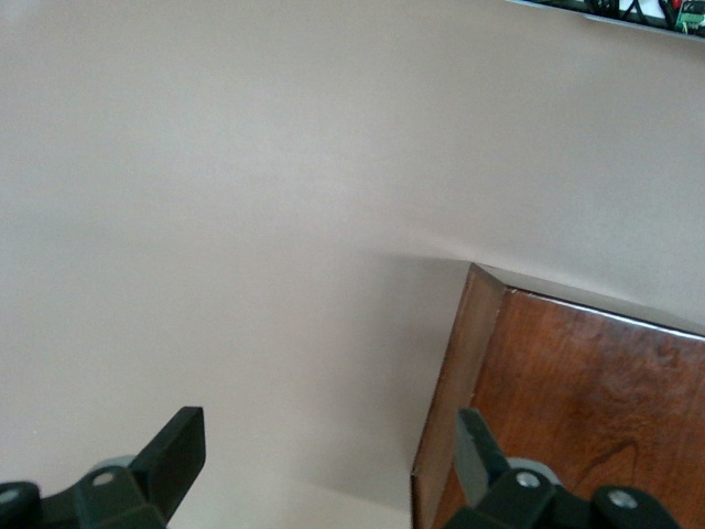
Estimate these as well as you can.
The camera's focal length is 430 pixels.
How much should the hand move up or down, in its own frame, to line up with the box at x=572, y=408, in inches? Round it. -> Down 4 in.
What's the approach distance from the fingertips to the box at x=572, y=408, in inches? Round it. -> Approx. 9 in.
